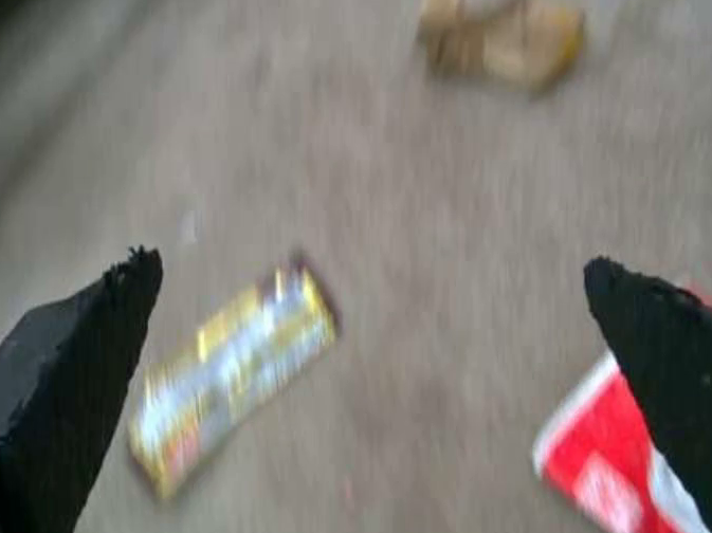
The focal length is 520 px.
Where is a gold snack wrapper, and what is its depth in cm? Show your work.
Pixel: (277, 326)
Edges: (195, 340), (257, 406)
Size in pixels = √((257 - 195)² + (406 - 340)²) = 91 px
Physical size ≈ 7.6 cm
Distance from the camera = focal length × physical size / size in pixels = 520 × 7.6 / 91 = 43.4 cm
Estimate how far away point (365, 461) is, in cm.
39.9
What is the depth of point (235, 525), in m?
0.400
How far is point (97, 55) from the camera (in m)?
0.866
